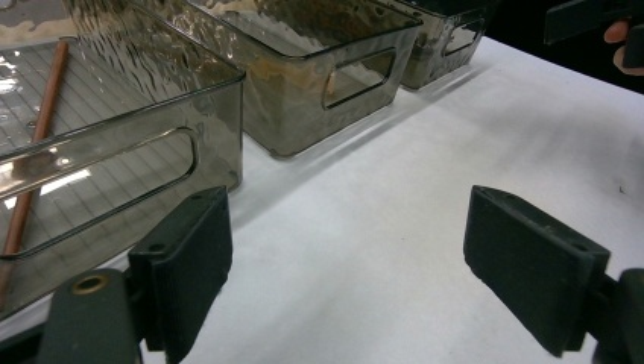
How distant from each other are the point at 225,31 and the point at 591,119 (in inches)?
15.75

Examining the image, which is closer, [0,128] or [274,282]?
[274,282]

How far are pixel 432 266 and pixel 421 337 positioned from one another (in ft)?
0.145

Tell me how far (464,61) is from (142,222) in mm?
397

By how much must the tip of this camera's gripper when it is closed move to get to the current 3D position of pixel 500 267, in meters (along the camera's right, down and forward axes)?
(0.036, 0.014, -0.031)

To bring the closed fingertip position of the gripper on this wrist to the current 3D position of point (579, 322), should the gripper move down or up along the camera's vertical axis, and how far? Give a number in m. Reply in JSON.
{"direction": "down", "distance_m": 0.021}

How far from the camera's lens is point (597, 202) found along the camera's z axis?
0.259m

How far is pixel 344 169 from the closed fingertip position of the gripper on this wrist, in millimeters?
128

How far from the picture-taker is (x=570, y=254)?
6.5cm

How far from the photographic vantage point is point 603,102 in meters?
0.409

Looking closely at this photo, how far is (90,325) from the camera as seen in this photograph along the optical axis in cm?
5.2

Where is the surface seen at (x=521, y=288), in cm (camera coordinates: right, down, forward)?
(4.7, 2.5, 7.7)

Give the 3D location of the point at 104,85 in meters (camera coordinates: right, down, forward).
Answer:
(-0.175, -0.078, 0.263)

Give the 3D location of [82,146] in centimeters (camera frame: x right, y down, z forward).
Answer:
(-8.7, -1.3, 11.8)

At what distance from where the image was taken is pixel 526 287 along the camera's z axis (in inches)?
2.96

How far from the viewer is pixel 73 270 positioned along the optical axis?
148mm

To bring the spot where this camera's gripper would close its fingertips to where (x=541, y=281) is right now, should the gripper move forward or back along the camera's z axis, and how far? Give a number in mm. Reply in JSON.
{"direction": "back", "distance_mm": 42}

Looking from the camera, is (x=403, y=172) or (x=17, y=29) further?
(x=17, y=29)

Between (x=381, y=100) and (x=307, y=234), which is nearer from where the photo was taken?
(x=307, y=234)

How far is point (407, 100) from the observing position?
1.078 ft

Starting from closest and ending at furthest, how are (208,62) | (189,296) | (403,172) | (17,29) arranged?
1. (189,296)
2. (208,62)
3. (403,172)
4. (17,29)

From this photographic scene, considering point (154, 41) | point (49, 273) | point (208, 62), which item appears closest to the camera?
point (49, 273)

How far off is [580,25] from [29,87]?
424 millimetres

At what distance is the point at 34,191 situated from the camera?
181 millimetres

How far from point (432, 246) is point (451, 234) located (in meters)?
0.019

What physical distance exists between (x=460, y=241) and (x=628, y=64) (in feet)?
0.481

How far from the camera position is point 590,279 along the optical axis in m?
0.063
